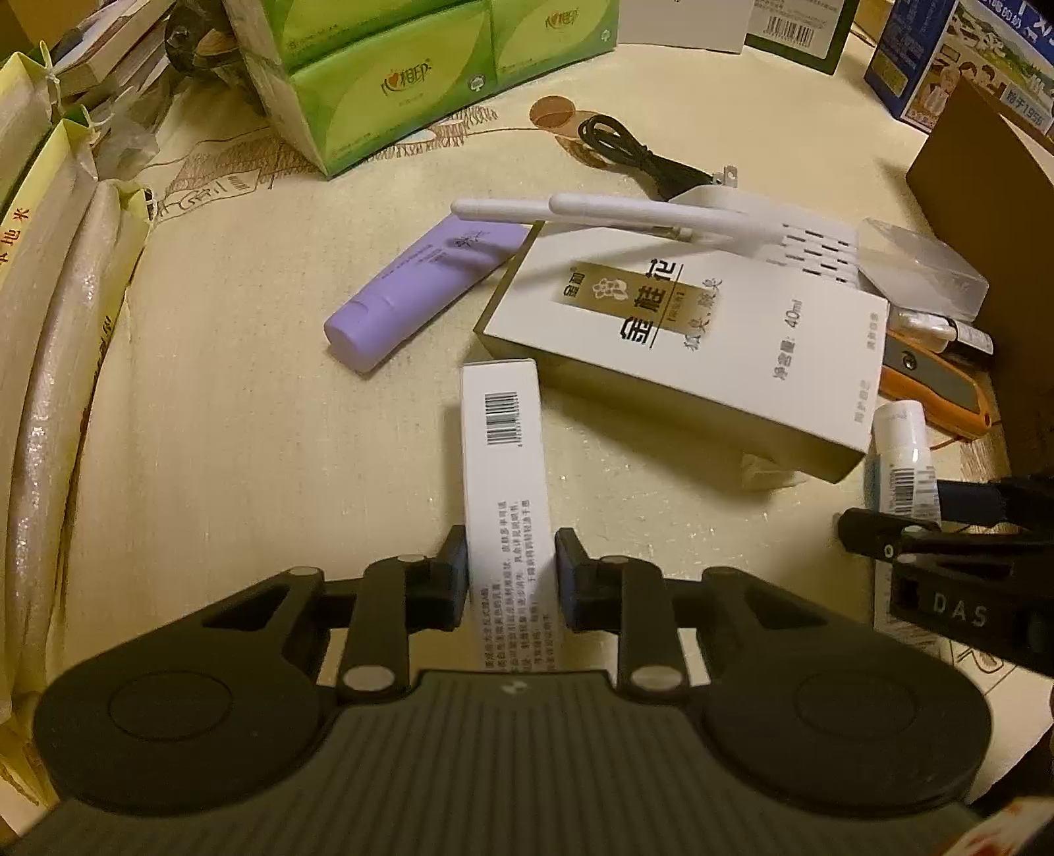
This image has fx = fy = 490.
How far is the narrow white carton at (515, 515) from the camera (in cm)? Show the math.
True size ≈ 2.4 cm
Opposite edges: (464, 520), (548, 512)
Size in the image = √((548 - 464)² + (520 - 512)²) = 84 px
Depth = focal length · true size / size in the image = 490 · 2.4 / 84 = 14.0 cm
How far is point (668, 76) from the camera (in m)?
0.307
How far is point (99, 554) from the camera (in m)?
0.178
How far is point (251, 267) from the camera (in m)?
0.240
